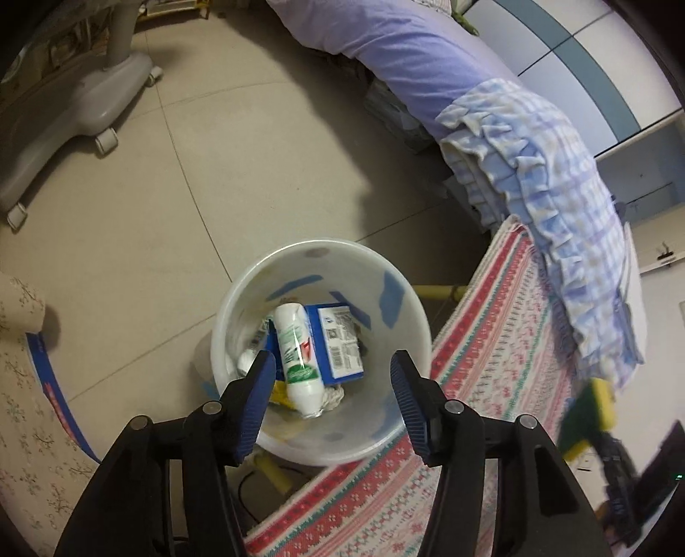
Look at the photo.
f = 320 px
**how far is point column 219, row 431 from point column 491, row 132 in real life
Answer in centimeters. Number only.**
50.1

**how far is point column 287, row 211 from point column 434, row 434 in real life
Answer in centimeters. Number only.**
58.6

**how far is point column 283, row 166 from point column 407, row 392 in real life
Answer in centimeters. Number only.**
64.2

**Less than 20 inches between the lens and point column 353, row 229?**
no

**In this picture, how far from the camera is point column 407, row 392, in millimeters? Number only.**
82

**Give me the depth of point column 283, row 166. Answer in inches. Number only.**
24.0

